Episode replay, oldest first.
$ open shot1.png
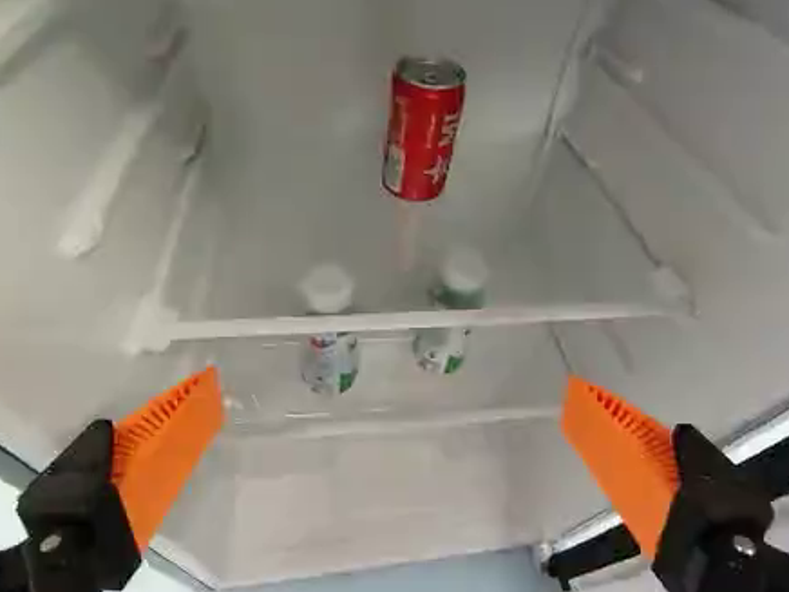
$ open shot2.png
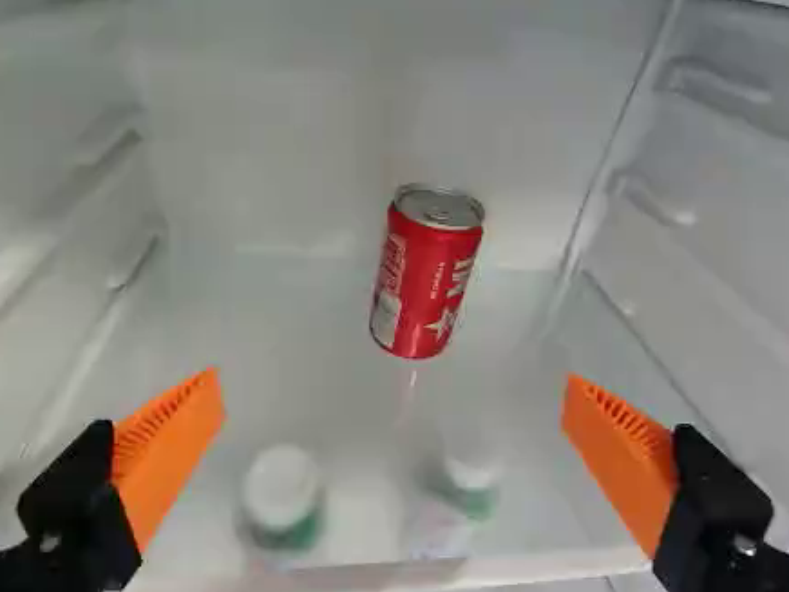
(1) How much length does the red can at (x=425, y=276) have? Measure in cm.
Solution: 11.4
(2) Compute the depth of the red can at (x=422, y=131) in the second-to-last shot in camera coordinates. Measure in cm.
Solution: 33.6
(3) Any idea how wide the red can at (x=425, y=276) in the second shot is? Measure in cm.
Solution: 5.4
